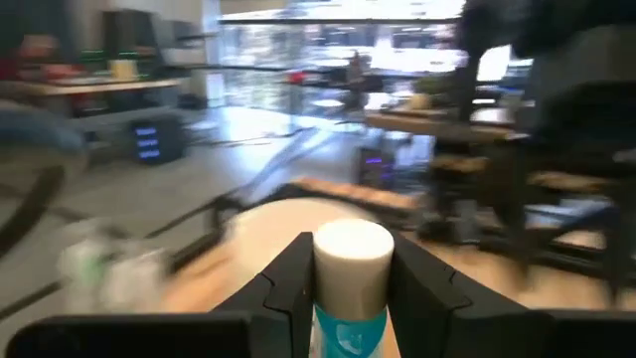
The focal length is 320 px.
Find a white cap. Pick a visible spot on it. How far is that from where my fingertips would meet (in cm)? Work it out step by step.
Where the fingertips would meet: pixel (349, 238), depth ≈ 11.0 cm
White cap: pixel (354, 244), depth ≈ 8.7 cm
Forward = object depth − fingertip depth = 8.7 − 11.0 = -2.3 cm
Right of the fingertips ≈ -0.1 cm
Down from the fingertips ≈ -0.2 cm
Straight-line distance = √(forward² + right² + down²) = √((-2.3)² + (-0.1)² + (-0.2)²) = 2.3 cm
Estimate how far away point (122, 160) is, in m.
3.467
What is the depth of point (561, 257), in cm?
55.3
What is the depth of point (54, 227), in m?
2.252
